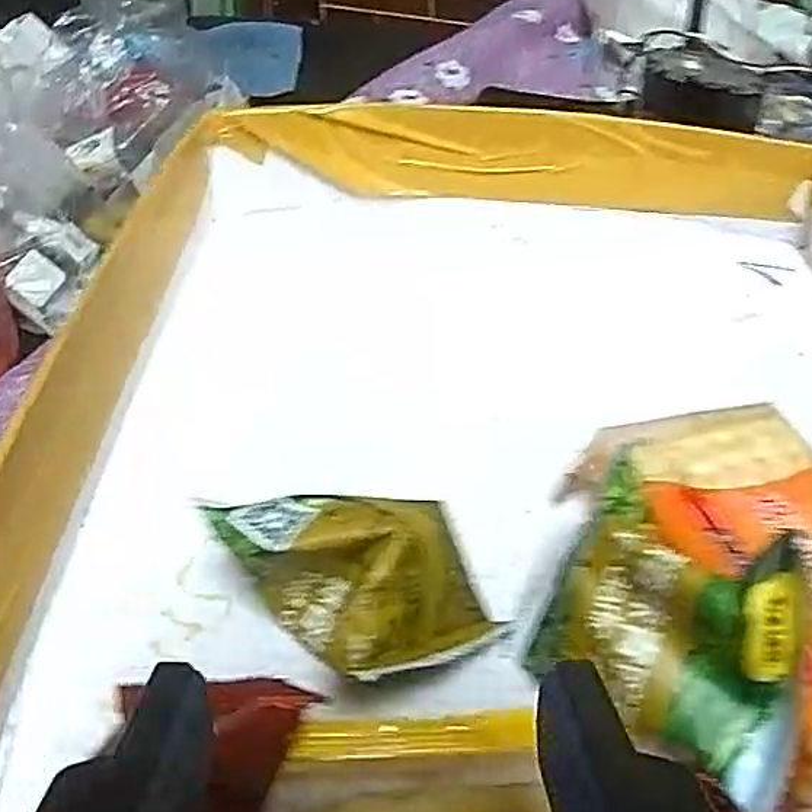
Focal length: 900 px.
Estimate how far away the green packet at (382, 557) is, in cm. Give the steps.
Actual size ≈ 4.0 cm
Endpoints: (268, 611), (449, 526)
Apparent size = sqrt((449 - 268)^2 + (611 - 526)^2) = 200 px
Distance = focal length * actual size / apparent size = 900 * 4.0 / 200 = 18.0 cm
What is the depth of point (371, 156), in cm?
30.7
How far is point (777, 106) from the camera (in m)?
0.363
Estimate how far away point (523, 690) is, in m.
0.184
